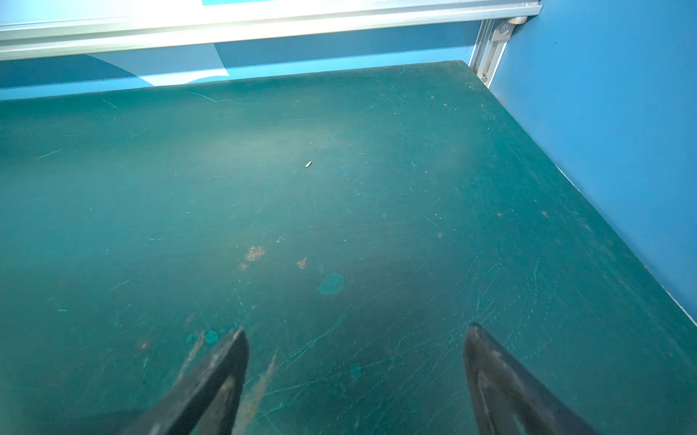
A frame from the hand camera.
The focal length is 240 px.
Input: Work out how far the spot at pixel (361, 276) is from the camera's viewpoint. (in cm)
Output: About 19 centimeters.
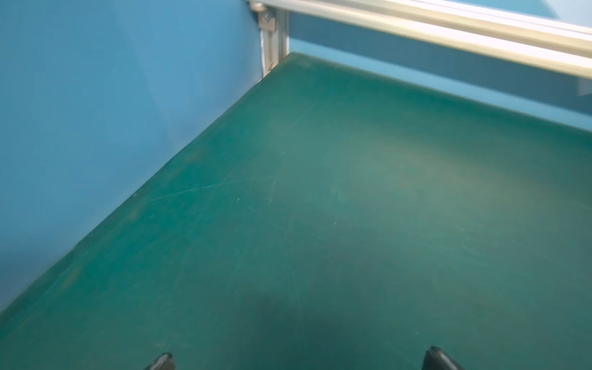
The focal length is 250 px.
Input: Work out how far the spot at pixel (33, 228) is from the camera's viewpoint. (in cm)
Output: About 19 centimeters.
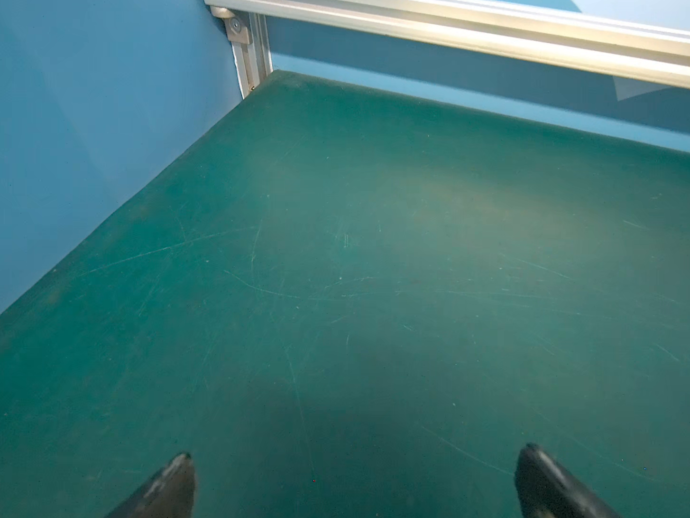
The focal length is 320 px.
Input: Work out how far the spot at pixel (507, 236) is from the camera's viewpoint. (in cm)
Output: About 24 centimeters.
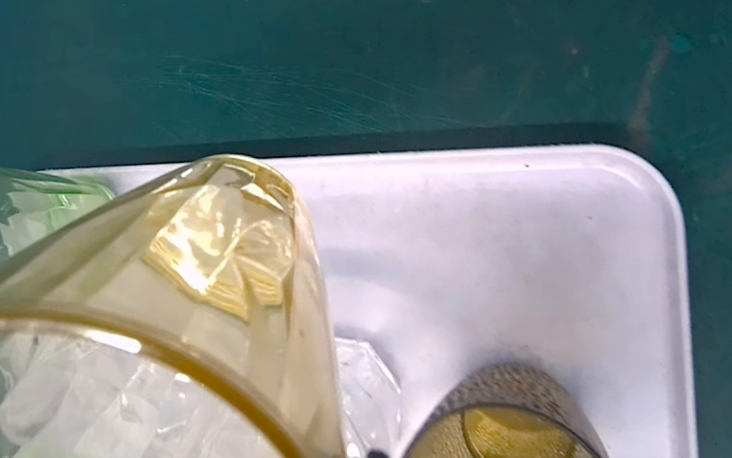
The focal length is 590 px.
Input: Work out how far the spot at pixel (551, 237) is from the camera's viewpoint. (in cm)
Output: About 29 centimeters.
